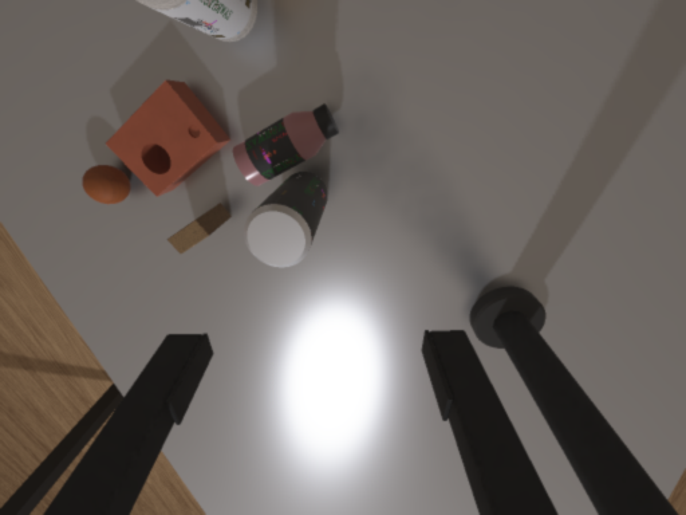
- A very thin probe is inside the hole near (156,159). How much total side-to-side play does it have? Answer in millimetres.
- Approximately 30mm.
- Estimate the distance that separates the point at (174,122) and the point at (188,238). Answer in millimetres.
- Approximately 113mm.
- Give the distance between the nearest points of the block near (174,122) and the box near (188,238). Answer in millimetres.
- Approximately 41mm.
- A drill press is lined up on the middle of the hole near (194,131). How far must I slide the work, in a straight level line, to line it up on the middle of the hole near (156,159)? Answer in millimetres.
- Approximately 53mm.
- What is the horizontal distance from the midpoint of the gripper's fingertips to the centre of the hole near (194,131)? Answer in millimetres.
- Approximately 159mm.
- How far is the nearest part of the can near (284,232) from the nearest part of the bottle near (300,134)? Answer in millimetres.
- Approximately 7mm.
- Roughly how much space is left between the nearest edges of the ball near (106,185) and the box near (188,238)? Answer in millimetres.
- Approximately 71mm.
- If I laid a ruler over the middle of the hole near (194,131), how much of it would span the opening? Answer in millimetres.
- Approximately 12mm.
